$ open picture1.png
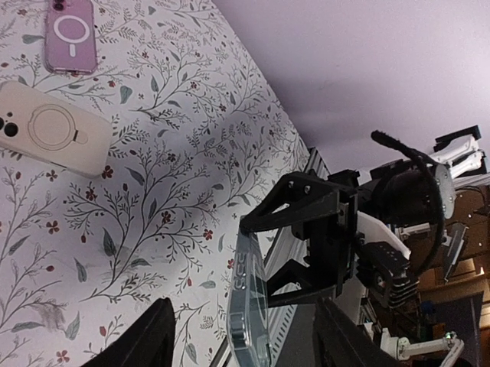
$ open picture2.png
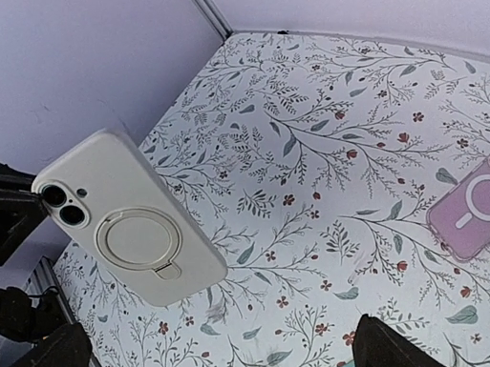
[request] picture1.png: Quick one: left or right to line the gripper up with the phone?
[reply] left
